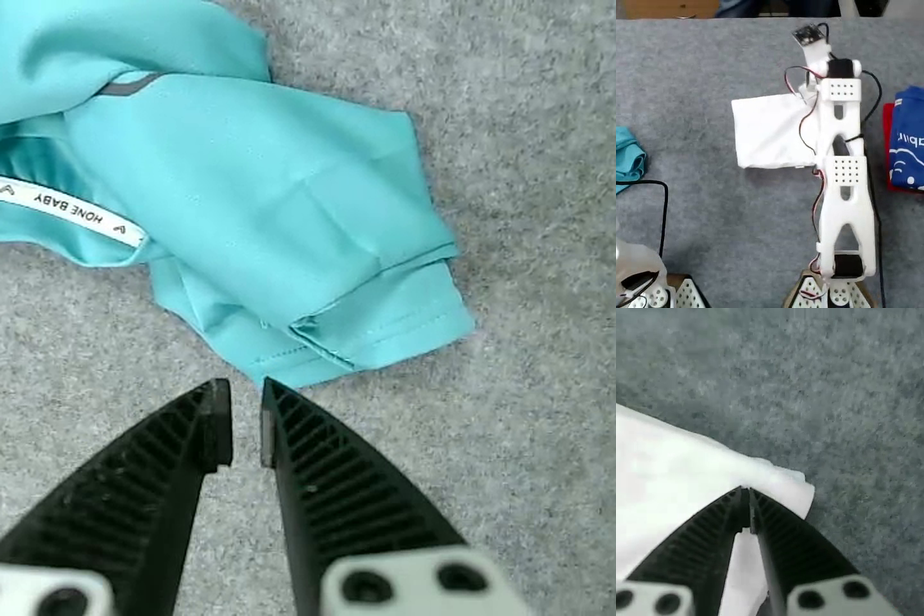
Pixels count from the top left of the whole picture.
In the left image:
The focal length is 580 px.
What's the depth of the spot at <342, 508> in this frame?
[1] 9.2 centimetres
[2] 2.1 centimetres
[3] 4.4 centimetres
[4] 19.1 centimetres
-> [1]
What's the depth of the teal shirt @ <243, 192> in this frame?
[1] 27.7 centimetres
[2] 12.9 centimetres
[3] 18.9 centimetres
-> [3]
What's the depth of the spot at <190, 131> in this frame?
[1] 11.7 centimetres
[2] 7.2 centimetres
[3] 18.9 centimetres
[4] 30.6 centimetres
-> [3]
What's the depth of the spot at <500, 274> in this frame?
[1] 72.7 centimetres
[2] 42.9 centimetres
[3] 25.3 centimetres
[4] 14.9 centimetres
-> [3]
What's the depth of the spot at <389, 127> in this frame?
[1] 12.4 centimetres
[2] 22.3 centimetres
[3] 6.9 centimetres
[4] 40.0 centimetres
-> [2]
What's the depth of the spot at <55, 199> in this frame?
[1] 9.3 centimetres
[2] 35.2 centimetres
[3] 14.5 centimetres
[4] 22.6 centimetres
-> [4]
